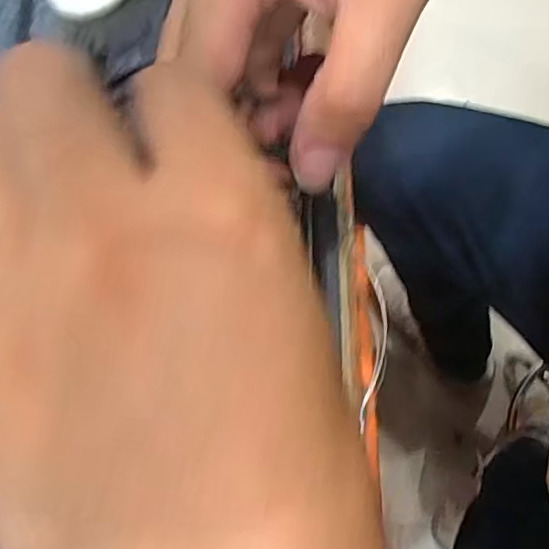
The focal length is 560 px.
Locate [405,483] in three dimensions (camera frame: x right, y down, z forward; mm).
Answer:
(228, 351, 922)

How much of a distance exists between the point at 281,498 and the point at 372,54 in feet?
0.408

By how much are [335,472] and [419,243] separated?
1.544ft

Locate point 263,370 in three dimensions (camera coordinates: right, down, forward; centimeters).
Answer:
(-0.1, 1.8, 10.3)

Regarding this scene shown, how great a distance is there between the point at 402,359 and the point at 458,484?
0.213 m

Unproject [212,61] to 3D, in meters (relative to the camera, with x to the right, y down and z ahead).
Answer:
(-0.016, -0.063, 0.172)

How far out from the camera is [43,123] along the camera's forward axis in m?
0.114

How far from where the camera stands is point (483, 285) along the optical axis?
1.679 ft

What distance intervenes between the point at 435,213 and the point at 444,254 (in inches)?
1.63

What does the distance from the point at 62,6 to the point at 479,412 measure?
0.862 meters

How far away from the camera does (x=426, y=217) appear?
53.2 centimetres

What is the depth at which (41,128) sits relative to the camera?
11.3 centimetres

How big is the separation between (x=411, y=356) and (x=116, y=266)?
0.875 meters

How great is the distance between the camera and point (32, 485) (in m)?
0.104

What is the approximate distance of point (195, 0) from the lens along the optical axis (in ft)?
0.549

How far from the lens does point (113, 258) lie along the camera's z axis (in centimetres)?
9.8

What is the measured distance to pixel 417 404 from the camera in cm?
92.0

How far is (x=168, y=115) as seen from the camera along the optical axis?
121mm
